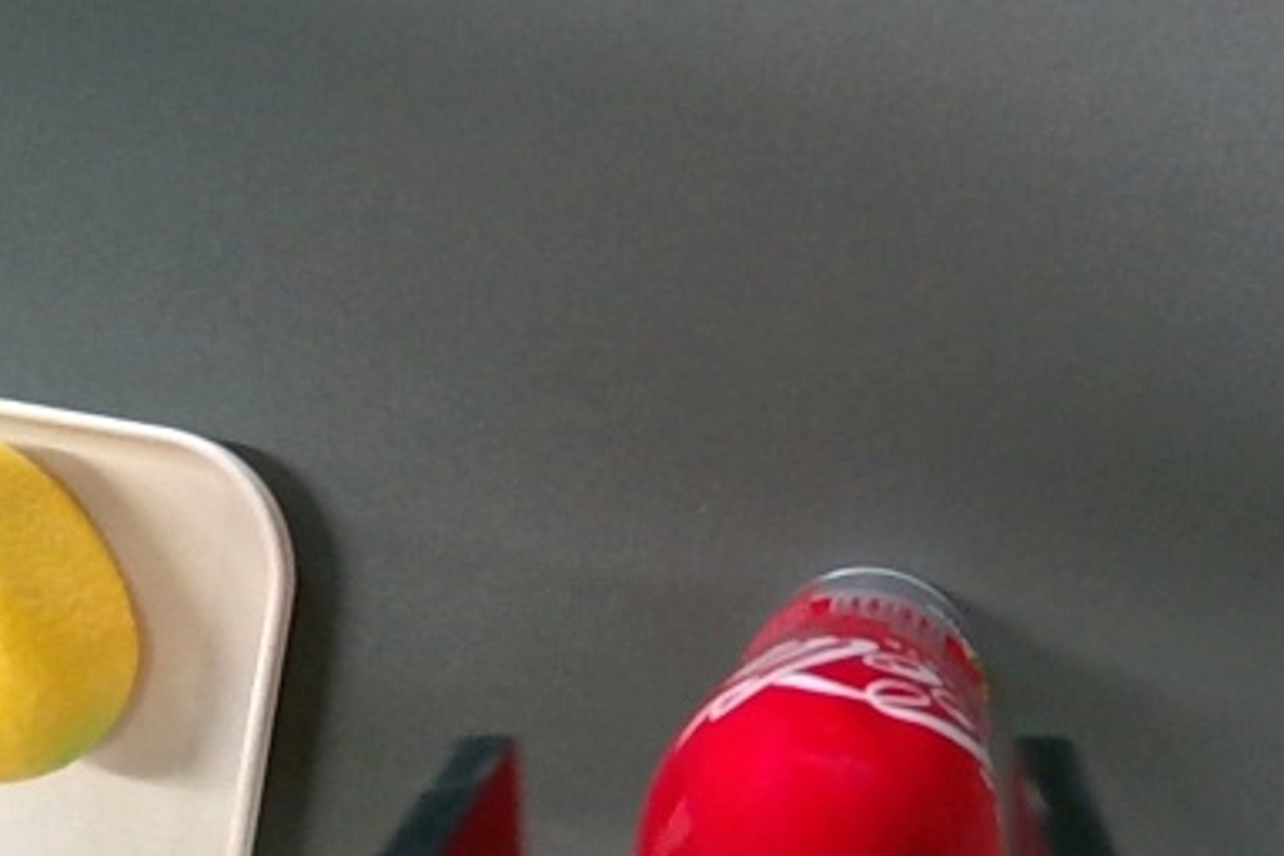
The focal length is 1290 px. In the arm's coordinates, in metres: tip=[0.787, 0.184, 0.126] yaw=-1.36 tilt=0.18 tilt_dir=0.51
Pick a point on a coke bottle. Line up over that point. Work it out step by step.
Coke bottle: pixel (830, 800)
Going straight down, the gripper lands at: (747, 791)
Offset right in the picture ≈ 0.010 m
Offset up in the picture ≈ -0.001 m
Picture right, in the arm's axes = (cos(yaw), sin(yaw)) = (cos(-1.36), sin(-1.36)) = (0.209, -0.978)
Picture up, in the arm's axes = (-sin(yaw), cos(yaw)) = (0.978, 0.209)
Move = offset right × picture right + offset up × picture up = 0.010 × (0.209, -0.978) + (-0.001) × (0.978, 0.209) = (0.001, -0.010) m
New position = tip + move = (0.787, 0.184) + (0.001, -0.010) = (0.788, 0.174) m
Length of the move = √(0.001² + (-0.010)²) = 0.010 m
Lined up before moving (within 0.02 m)? 0.010 < 0.02, so yes
